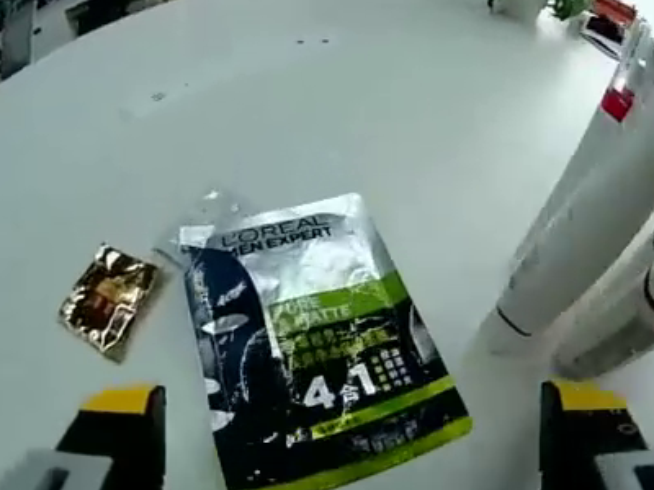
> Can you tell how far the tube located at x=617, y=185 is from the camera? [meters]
0.070 meters
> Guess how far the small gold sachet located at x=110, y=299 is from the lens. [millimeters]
180 millimeters
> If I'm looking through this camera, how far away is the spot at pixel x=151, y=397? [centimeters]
9.0 centimeters
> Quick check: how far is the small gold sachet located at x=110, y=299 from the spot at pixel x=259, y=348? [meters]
0.102 meters
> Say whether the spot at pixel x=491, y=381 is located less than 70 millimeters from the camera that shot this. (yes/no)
no
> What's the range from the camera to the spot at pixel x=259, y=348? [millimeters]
166 millimeters
